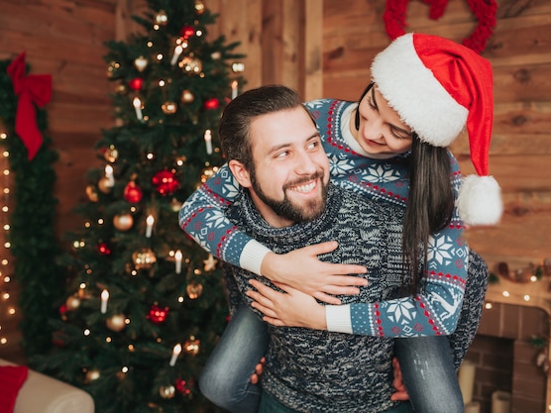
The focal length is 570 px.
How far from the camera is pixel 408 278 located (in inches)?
55.6

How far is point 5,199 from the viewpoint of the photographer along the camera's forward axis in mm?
3254

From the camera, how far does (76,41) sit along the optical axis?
12.2 feet

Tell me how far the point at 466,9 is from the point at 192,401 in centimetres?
234

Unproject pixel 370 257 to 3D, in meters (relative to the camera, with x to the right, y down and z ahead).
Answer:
(0.24, 0.13, 1.43)

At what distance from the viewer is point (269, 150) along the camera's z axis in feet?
4.65

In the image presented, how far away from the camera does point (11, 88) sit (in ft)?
10.3

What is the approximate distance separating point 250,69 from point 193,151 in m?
1.11

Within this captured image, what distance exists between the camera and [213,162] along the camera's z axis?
2.67 meters

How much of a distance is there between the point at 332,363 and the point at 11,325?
256cm

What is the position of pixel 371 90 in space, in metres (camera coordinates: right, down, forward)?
(0.26, -0.32, 1.56)

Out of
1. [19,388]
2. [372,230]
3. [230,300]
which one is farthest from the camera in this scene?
[19,388]

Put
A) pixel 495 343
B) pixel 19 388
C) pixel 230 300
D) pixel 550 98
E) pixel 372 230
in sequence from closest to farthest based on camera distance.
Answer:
pixel 372 230
pixel 230 300
pixel 19 388
pixel 550 98
pixel 495 343

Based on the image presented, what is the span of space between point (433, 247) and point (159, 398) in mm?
1769

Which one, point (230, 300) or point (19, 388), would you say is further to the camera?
point (19, 388)

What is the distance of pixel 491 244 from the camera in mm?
2844

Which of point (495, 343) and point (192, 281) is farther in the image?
point (495, 343)

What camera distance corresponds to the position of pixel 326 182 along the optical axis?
145 cm

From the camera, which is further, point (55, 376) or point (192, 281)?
point (55, 376)

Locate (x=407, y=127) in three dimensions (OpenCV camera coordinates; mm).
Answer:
(339, -203, 1456)

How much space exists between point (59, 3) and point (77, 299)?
1991 millimetres

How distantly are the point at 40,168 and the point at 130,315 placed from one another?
124 centimetres

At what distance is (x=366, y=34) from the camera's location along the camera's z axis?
10.1 ft
